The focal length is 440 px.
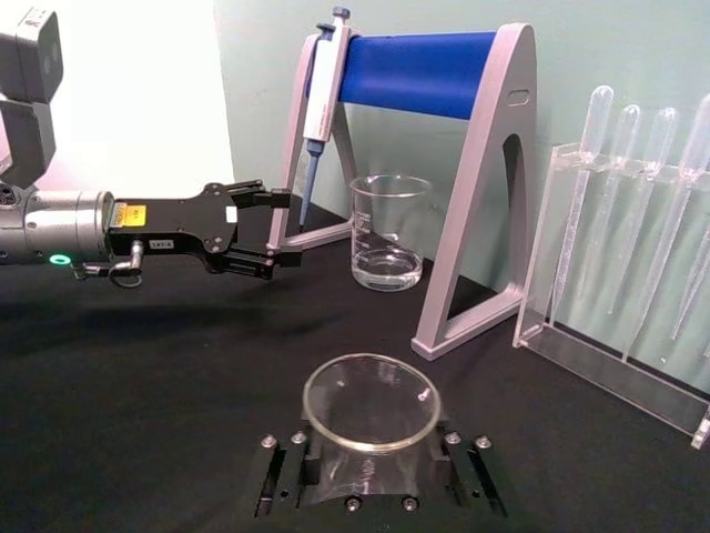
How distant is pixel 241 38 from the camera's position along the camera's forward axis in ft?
2.806

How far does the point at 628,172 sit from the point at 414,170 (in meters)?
0.298

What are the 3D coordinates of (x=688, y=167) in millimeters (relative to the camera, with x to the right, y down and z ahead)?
(223, -66, 287)

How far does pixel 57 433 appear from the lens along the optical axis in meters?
0.313

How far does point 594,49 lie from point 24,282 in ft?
2.119

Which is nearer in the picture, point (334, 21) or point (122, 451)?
point (122, 451)

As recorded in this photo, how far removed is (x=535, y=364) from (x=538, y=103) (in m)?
0.243

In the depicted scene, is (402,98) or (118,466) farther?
(402,98)

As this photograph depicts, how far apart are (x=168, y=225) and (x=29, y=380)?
0.182 m

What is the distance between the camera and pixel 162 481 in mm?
279

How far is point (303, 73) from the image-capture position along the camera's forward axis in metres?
0.510

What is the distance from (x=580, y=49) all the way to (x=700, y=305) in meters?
0.233

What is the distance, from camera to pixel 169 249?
0.349 metres

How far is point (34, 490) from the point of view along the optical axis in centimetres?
27.3

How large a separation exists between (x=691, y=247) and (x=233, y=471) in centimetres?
37.9

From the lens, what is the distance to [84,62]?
84.3 centimetres

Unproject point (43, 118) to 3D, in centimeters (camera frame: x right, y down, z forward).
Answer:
(-19.2, -9.2, 26.9)

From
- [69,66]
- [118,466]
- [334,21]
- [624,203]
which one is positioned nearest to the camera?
[118,466]

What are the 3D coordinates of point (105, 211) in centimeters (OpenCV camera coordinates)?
(-18.9, -4.2, 33.3)

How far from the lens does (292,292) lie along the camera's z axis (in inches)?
19.70

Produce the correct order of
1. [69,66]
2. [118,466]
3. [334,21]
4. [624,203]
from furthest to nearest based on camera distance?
1. [69,66]
2. [334,21]
3. [624,203]
4. [118,466]

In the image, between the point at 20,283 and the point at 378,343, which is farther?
the point at 20,283

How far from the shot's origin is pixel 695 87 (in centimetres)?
31.4
